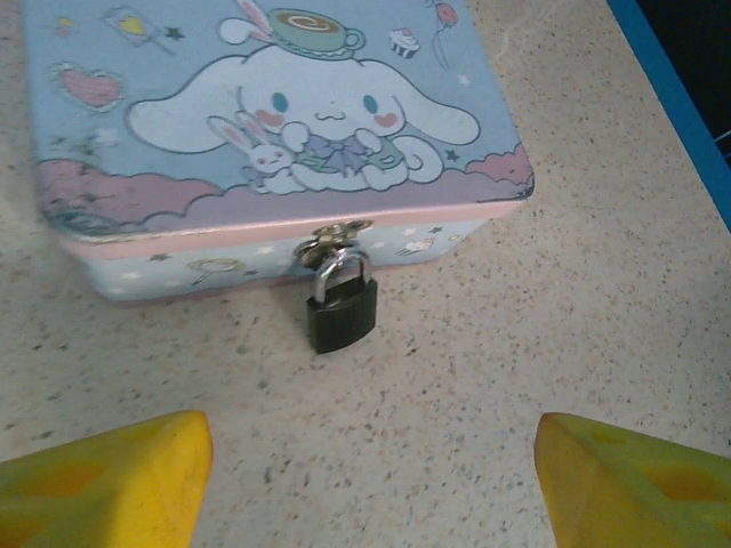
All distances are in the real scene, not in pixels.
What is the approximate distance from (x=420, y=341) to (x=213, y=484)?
11.2 centimetres

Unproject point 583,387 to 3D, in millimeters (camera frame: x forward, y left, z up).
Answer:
(250, -123, -65)

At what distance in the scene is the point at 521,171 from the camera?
18.2 centimetres

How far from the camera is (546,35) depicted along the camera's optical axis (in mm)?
365

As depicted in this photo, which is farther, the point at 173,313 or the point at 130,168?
the point at 173,313

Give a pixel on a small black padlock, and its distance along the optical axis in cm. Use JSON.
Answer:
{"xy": [340, 309], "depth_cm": 18.6}

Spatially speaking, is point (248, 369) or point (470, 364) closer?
point (248, 369)

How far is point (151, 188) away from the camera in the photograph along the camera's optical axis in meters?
0.128

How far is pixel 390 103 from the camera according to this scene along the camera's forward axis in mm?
170

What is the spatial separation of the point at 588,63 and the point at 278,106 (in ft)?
1.100

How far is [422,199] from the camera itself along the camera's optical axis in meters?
0.160

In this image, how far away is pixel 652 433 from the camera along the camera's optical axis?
0.257 metres

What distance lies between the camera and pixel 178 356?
0.182m

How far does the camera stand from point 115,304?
18.0cm

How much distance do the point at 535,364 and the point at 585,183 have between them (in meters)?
0.149

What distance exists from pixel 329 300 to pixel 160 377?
0.074m

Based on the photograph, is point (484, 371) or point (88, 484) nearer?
point (88, 484)

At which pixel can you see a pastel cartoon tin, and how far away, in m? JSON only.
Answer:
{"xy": [275, 127], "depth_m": 0.150}

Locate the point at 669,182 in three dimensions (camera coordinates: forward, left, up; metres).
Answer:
(0.355, -0.246, 0.074)
